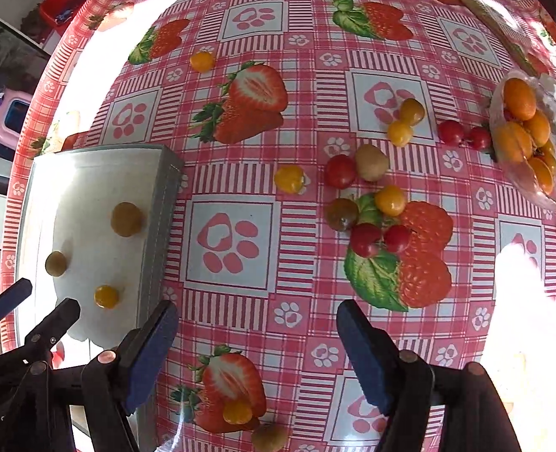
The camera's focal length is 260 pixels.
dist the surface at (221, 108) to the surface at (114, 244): 0.15 metres
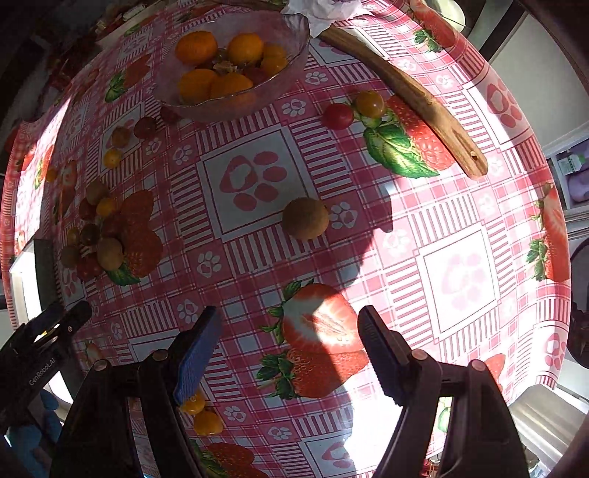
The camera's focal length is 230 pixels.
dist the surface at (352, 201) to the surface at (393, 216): 0.03 metres
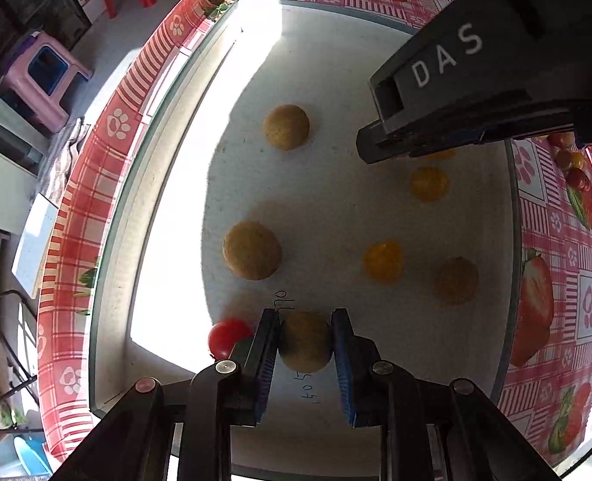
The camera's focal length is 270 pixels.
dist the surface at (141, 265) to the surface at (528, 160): 0.30 metres
